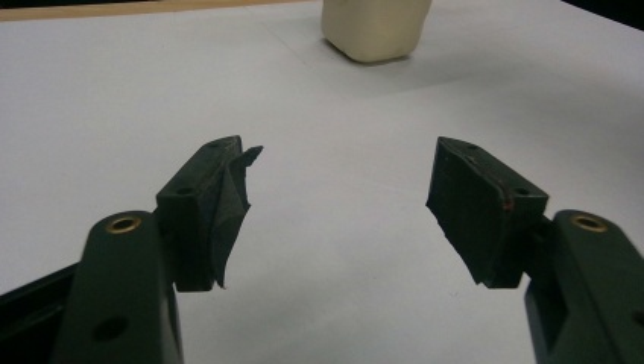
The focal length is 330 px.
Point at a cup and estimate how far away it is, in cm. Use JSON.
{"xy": [375, 31], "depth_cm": 28.8}
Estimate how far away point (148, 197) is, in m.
0.179
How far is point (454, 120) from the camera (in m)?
0.265
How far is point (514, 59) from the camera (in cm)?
36.5
